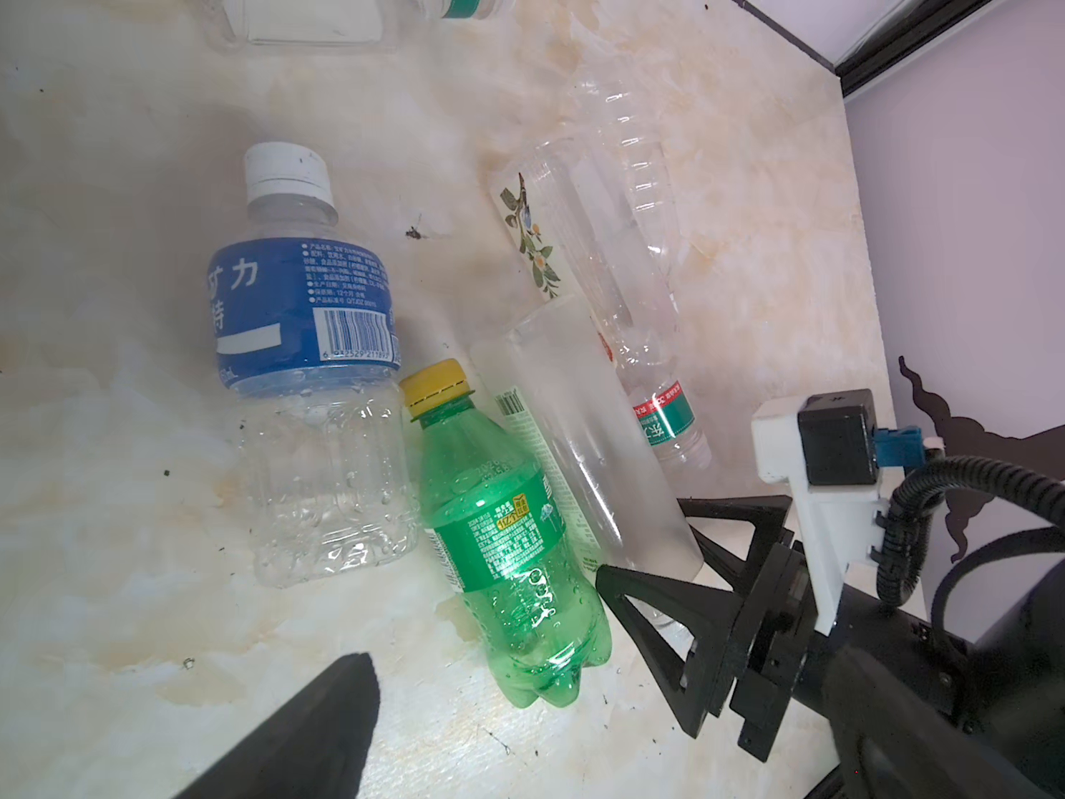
**With y measured downward from the top of the image, whose center has the higher y number, the cap at column 287, row 168 or the green bottle at column 487, row 508?
a: the cap
b: the green bottle**
b

**Treating the picture as a map oriented with south at the top, which is further south: the cap at column 287, row 168 or the green bottle at column 487, row 508?
a: the green bottle
b: the cap**
b

**If you counted objects on each side of the photo's vertical midline, which side's count, left or right, would leave out the cap at column 287, row 168?
a: right
b: left**
a

**A crop window starts centred on the image; to move it farther from the cap at column 287, row 168, should it slide right or left?
a: right
b: left**
a

